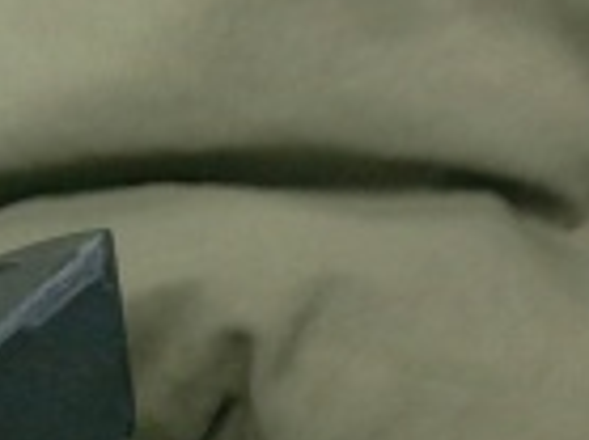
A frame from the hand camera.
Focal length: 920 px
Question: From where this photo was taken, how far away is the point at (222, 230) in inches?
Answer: around 4.6 inches

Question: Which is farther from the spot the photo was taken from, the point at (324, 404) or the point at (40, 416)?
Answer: the point at (324, 404)

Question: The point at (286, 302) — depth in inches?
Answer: around 4.5 inches

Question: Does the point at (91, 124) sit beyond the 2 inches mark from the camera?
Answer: yep

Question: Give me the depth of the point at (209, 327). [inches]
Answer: around 4.4 inches

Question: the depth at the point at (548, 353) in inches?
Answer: around 4.8 inches

